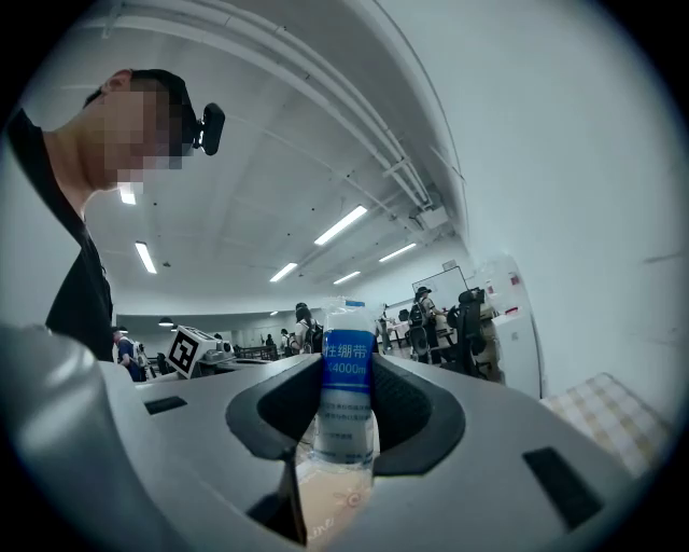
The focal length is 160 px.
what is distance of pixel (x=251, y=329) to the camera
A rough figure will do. 523 cm
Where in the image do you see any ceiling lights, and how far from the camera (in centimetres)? (x=342, y=224), 281 cm
